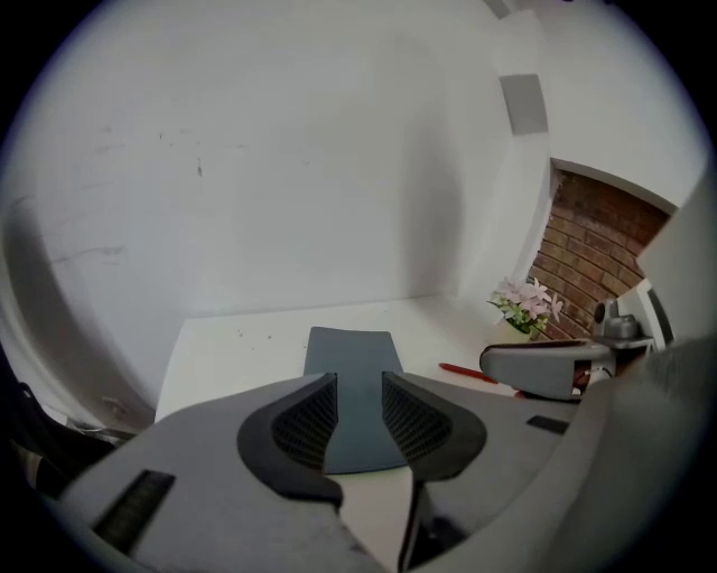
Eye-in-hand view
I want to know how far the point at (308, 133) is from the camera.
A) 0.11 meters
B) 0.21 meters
B)
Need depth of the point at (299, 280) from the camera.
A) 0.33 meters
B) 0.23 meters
A)
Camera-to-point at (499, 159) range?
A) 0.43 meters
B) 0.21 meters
A)
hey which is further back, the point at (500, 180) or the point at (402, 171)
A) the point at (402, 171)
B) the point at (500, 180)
B)
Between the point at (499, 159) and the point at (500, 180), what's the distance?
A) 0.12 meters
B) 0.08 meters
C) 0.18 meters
B)
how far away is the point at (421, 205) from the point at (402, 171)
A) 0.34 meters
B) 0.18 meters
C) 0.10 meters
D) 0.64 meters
C)
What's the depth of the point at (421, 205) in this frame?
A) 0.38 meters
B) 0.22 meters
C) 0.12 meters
A)
